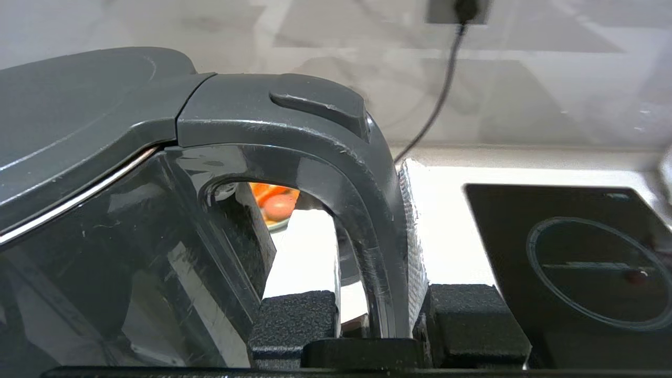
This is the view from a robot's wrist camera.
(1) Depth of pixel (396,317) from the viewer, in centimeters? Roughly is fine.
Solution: It's 11 centimetres away.
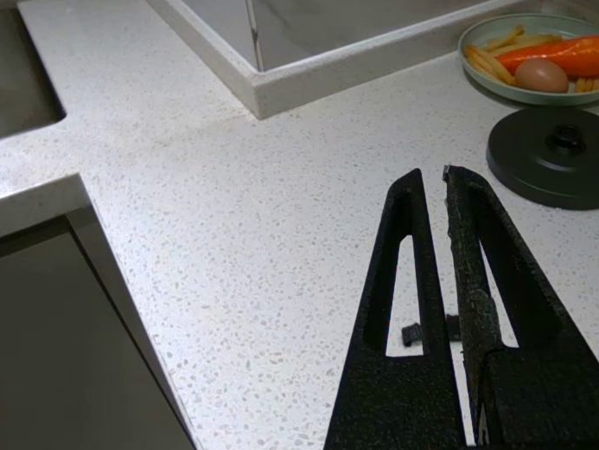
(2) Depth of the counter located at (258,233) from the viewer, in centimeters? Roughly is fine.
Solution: It's 48 centimetres away.
